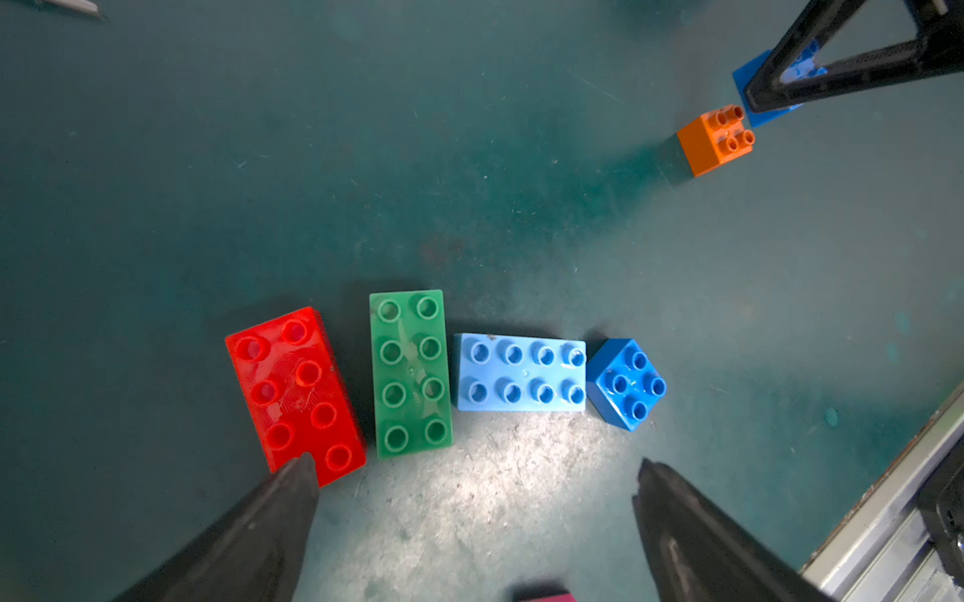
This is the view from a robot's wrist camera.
Operator: If a sheet slid horizontally across the camera's lens and covered the light blue brick at pixel x=521, y=372 before the red brick at pixel x=295, y=393, which side did it come in from, right or left?
a. right
b. left
Robot: a
Operator: From the camera's view, if a tape measure were pulled out from the dark blue square brick at pixel x=626, y=383 to reach the gripper, which way would it extend, left or right?
a. right
b. left
Robot: b
Operator: If a laser pointer's dot moved from the dark blue square brick at pixel x=626, y=383 to the green brick at pixel x=410, y=372 on a screen displaying this picture, would it travel right or left?
a. right
b. left
Robot: b
Operator: Someone faces the lens and wants the light blue brick at pixel x=521, y=372. Starting from the red brick at pixel x=295, y=393, which way should they reach, their left or right?
a. left
b. right
Robot: a
